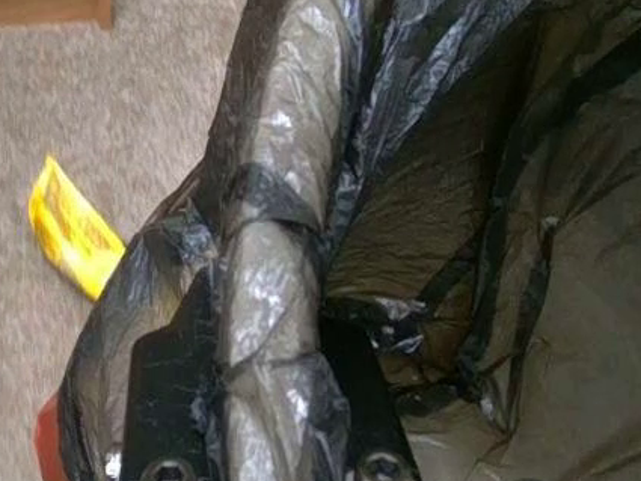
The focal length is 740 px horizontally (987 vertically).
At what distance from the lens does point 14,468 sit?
0.447 metres

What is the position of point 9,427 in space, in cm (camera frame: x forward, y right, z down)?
(46.1, -20.6, 9.4)

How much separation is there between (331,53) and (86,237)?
43.2cm

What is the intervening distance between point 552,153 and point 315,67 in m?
0.132

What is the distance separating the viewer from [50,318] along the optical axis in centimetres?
51.2

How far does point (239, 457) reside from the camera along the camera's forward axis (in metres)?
0.105

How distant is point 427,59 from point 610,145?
0.109m

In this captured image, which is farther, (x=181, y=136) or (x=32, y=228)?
(x=181, y=136)

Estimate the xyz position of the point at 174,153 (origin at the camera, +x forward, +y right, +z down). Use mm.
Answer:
(617, -126, -56)

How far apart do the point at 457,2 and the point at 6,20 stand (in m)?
0.652

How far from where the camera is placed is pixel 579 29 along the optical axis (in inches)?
8.45

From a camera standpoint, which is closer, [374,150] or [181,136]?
[374,150]

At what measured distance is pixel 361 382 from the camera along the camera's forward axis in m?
0.126

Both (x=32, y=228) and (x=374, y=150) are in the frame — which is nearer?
(x=374, y=150)

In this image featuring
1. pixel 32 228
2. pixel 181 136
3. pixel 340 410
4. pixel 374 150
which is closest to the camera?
pixel 340 410

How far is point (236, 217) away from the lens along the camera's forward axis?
0.385 ft

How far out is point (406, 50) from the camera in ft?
0.458

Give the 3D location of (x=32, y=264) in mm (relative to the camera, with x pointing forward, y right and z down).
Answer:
(536, -221, 14)

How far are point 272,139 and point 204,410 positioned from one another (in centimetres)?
3.4

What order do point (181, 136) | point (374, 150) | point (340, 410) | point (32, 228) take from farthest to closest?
point (181, 136) → point (32, 228) → point (374, 150) → point (340, 410)

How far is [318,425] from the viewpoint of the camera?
0.353 ft

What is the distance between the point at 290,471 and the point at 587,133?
0.159 m

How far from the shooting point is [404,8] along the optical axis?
137 millimetres
